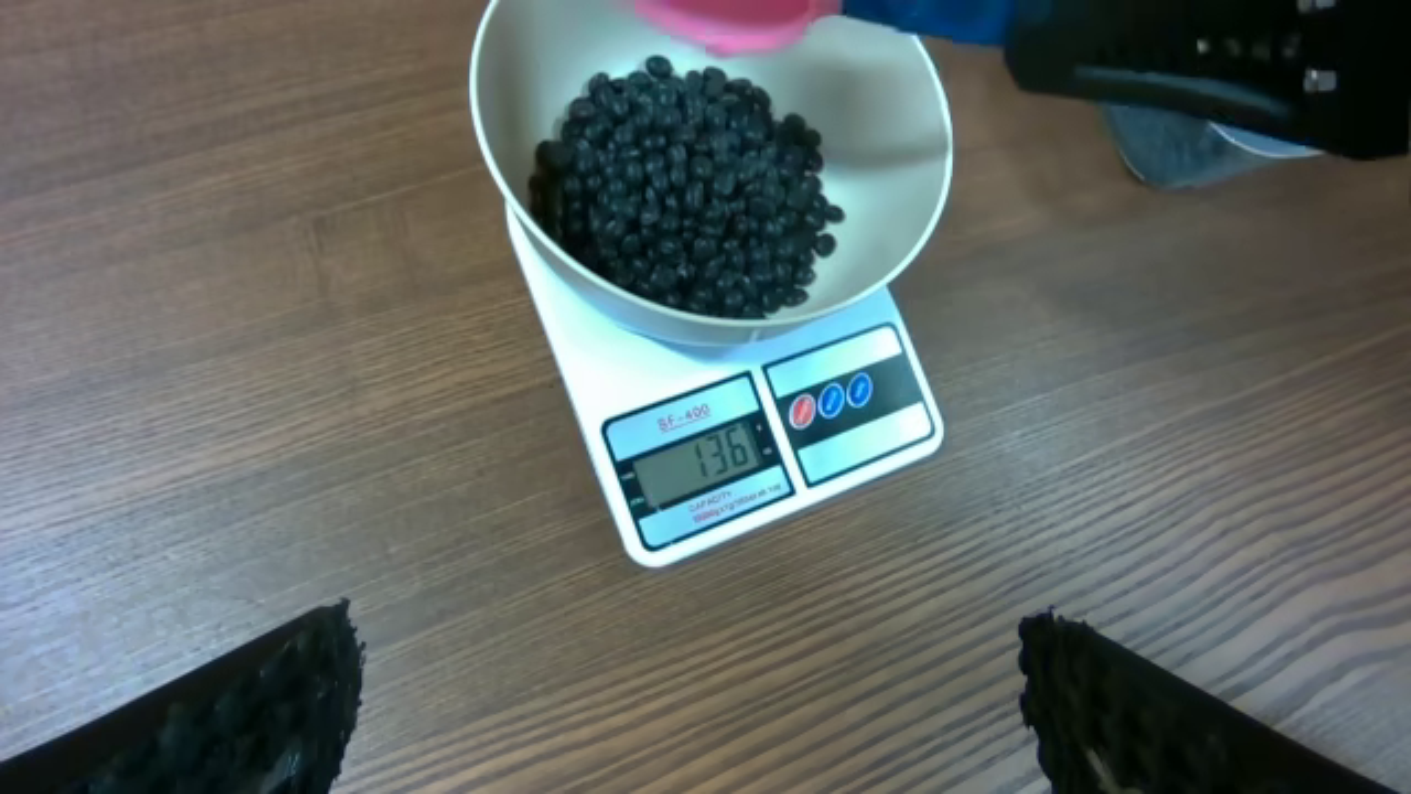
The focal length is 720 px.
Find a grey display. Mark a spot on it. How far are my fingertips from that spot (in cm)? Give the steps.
Where the fingertips would meet: at (701, 652), depth ≈ 9.5 cm
Grey display: at (717, 455), depth ≈ 29.5 cm
Forward = object depth - fingertip depth = 29.5 - 9.5 = 20.0 cm
Right of the fingertips ≈ 0.5 cm
Down from the fingertips ≈ -1.1 cm
Total distance = sqrt(forward^2 + right^2 + down^2) = sqrt(20.0^2 + 0.5^2 + (-1.1)^2) = 20.0 cm
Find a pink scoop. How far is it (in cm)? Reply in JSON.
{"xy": [737, 31], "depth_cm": 21.3}
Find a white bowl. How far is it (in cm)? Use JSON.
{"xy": [854, 78], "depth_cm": 29.3}
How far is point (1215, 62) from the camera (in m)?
0.155
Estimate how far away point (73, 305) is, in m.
0.281
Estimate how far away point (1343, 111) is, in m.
0.141
